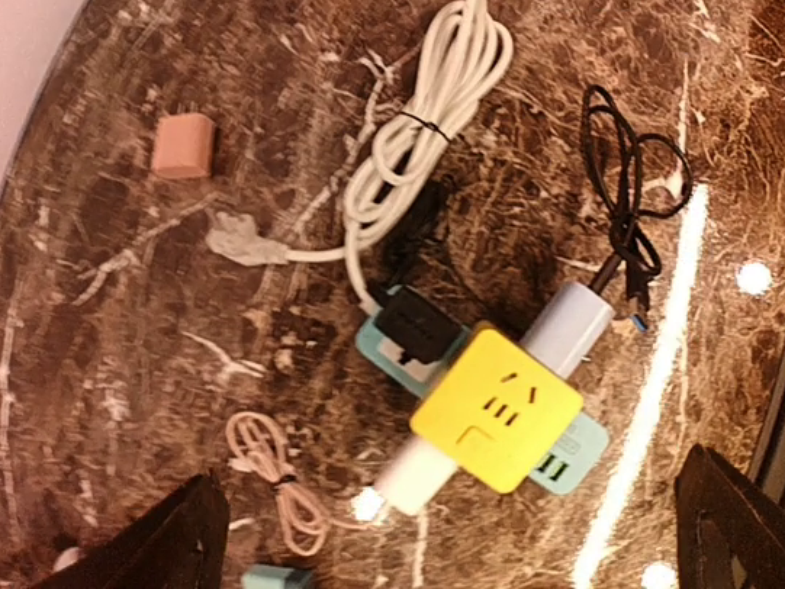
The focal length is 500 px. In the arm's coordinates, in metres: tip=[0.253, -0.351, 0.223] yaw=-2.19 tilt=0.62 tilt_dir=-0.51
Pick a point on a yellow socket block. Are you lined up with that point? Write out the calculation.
Yellow socket block: at (498, 411)
Where the gripper would land, going straight down: (452, 416)
Gap right in the picture: about 0.021 m
Gap up in the picture: about 0.001 m
Picture right, in the arm's axes = (cos(yaw), sin(yaw)) = (cos(-2.19), sin(-2.19)) = (-0.580, -0.814)
Picture up, in the arm's axes = (-sin(yaw), cos(yaw)) = (0.814, -0.580)
Move = gap right * picture right + gap up * picture up = 0.021 * (-0.580, -0.814) + 0.001 * (0.814, -0.580) = (-0.011, -0.018) m
Target = tip + move = (0.253, -0.351) + (-0.011, -0.018) = (0.242, -0.369) m
Distance to move = sqrt((-0.011)^2 + (-0.018)^2) = 0.021 m
Lined up (within 0.02 m)? 0.021 >= 0.02, so no
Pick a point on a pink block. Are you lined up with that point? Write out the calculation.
Pink block: at (182, 154)
Where the gripper would land, going straight down: (452, 416)
Gap right in the picture: about -0.192 m
Gap up in the picture: about 0.165 m
Picture right, in the arm's axes = (cos(yaw), sin(yaw)) = (cos(-2.19), sin(-2.19)) = (-0.580, -0.814)
Picture up, in the arm's axes = (-sin(yaw), cos(yaw)) = (0.814, -0.580)
Move = gap right * picture right + gap up * picture up = -0.192 * (-0.580, -0.814) + 0.165 * (0.814, -0.580) = (0.246, 0.061) m
Target = tip + move = (0.253, -0.351) + (0.246, 0.061) = (0.499, -0.290) m
Distance to move = sqrt(0.246^2 + 0.061^2) = 0.253 m
Lined up (within 0.02 m)? 0.253 >= 0.02, so no
